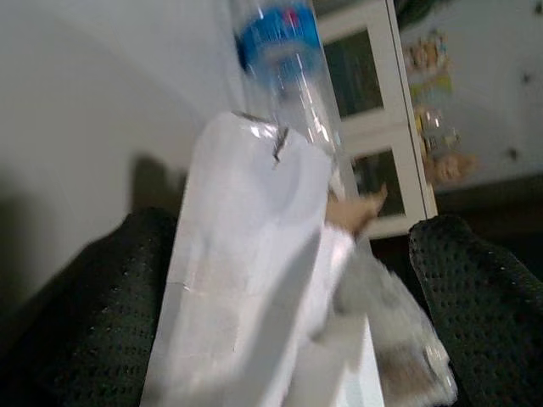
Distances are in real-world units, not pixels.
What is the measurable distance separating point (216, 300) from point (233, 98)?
0.136 metres

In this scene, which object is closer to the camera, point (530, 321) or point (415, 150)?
point (530, 321)

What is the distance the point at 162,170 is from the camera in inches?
4.21

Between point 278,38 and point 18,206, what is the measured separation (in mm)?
169

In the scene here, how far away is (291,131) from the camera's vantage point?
0.100m

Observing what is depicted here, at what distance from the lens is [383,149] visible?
1.032 meters

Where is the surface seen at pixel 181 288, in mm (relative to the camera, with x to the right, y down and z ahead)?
(-18, 18, 70)

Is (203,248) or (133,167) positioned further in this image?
(133,167)

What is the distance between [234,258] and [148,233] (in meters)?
0.021

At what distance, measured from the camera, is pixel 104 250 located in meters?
0.067

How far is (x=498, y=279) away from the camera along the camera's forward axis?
66 mm

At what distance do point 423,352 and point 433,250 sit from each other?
9.38 inches

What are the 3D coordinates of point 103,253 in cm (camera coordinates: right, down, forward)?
(-3.2, 1.0, 6.6)

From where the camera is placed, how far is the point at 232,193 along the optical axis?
0.076 m

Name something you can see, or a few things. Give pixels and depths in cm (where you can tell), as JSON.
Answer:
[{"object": "white paper", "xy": [254, 279]}, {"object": "bottle", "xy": [285, 59], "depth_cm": 20.0}]

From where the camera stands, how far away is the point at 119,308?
61 millimetres

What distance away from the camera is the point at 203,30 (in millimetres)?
167
